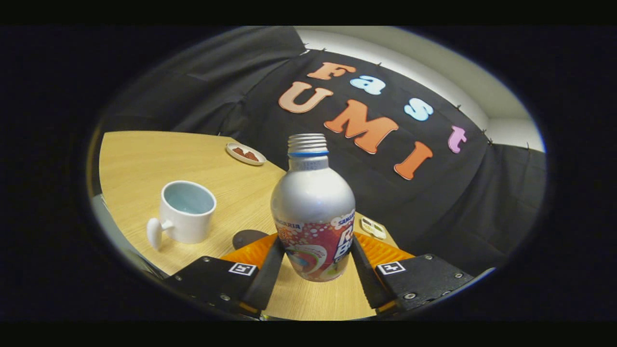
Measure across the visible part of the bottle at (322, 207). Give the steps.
Real size ≈ 6.1 cm
Endpoints: (271, 207), (355, 207)
Apparent size = 355 - 271 = 84 px
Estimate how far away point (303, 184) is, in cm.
10.2
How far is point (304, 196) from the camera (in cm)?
9.8
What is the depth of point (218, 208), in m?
0.30
